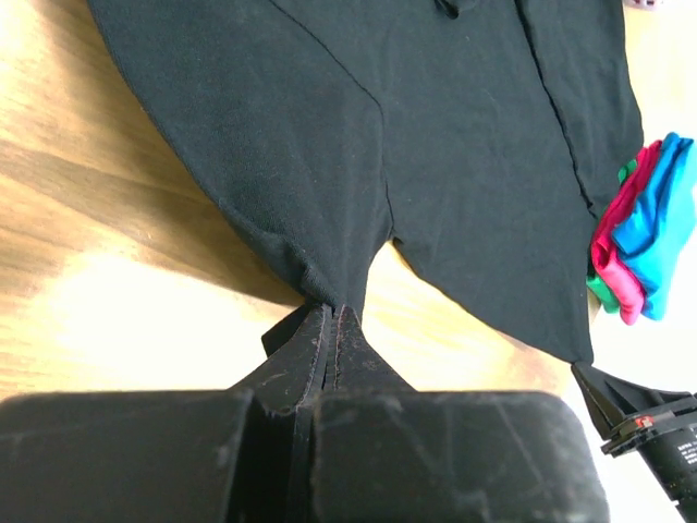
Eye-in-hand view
Q: Estimate, in the real 3D scene, the distance from the spot at pixel (444,267) to the spot at pixel (551,489). (Unit: millimetres)
A: 319 millimeters
Q: How much farther into the scene does the spot at pixel (557,37) lie than the spot at pixel (382,368) in millimetres?
A: 267 millimeters
Q: Identify the one closer to the camera: the spot at pixel (626,319) or the spot at pixel (551,489).
A: the spot at pixel (551,489)
Q: Estimate how far from the lens the spot at pixel (633,369) is. (Unit: millimetres)
A: 745 millimeters
Q: Quick sanity check: the spot at pixel (499,162) more than 200 millimeters out from the camera?
A: yes
